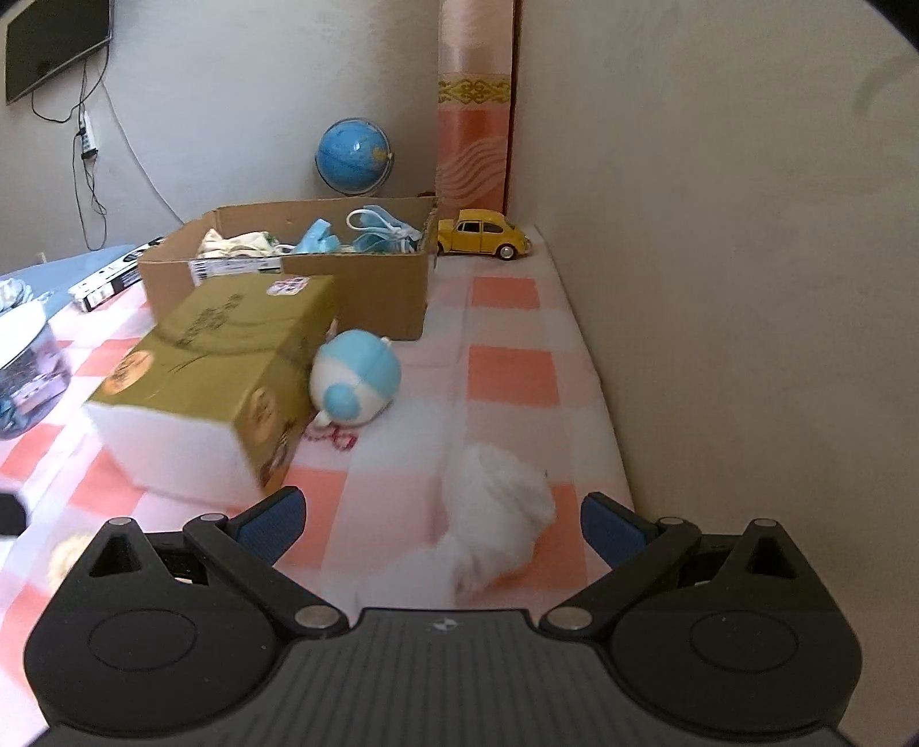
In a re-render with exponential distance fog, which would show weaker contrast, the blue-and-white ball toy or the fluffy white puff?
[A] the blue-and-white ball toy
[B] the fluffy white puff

A

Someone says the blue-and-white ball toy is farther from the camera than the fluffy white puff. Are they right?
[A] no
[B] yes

B

